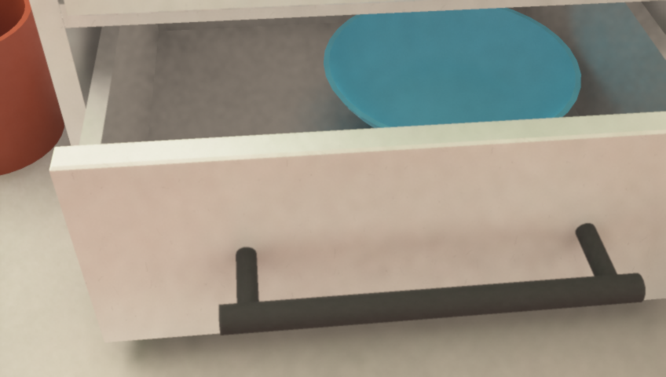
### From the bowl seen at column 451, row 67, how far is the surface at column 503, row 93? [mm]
36mm.

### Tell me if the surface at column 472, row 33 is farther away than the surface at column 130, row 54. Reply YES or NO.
YES.

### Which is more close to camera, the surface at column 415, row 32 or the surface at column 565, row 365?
The surface at column 565, row 365.

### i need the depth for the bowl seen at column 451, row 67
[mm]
465mm.

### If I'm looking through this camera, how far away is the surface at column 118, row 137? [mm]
337mm.

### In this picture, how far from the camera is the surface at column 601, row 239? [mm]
316mm.

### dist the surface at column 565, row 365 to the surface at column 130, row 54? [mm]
246mm.

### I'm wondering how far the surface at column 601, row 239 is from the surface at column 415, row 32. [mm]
204mm.

